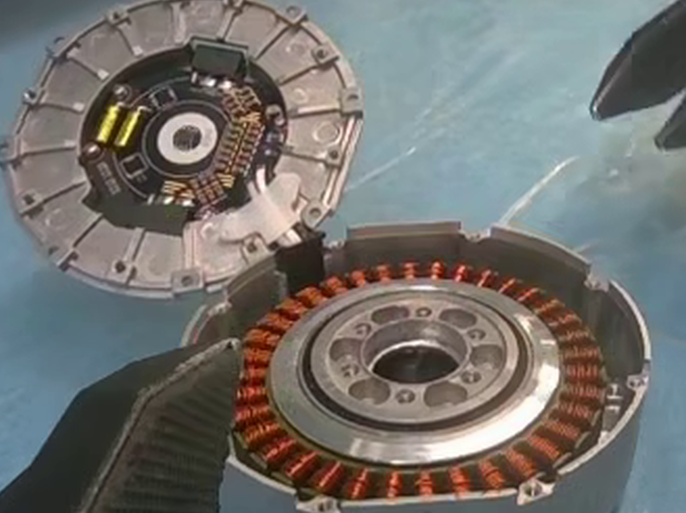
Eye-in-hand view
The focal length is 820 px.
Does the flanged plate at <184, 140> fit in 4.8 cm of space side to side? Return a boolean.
false
